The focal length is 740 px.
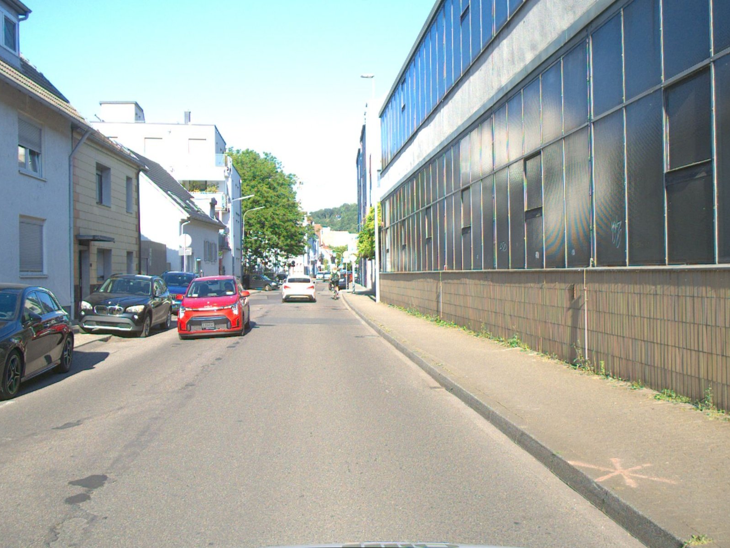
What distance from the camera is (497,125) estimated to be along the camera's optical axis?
15.0 m

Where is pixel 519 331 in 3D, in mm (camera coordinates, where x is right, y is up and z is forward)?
(2775, -987, 13268)

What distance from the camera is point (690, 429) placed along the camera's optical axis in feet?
20.7

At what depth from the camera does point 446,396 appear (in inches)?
369

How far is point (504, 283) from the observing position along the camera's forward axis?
14131 millimetres

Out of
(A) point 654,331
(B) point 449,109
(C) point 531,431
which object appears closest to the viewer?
(C) point 531,431

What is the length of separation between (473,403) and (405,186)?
18.8 m

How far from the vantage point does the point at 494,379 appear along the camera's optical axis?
9825mm

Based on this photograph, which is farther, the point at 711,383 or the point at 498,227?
the point at 498,227

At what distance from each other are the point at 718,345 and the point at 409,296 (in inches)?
754

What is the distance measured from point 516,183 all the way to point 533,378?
500cm

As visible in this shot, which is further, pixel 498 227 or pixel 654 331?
pixel 498 227

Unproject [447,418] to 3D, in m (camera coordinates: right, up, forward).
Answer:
(0.87, -1.46, 7.80)

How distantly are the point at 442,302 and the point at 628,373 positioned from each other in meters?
11.4

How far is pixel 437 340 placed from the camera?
51.4 ft

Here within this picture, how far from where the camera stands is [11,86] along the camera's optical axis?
19.6 m

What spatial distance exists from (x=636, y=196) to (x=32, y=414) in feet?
24.8

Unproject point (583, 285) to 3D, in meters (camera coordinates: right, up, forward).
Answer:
(3.07, -0.16, 10.35)

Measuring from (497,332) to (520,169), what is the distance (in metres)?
3.15

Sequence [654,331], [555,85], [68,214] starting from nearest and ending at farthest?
[654,331] → [555,85] → [68,214]

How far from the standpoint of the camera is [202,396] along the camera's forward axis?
358 inches

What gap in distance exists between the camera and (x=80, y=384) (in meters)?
10.6

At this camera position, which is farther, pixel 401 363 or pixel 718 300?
pixel 401 363
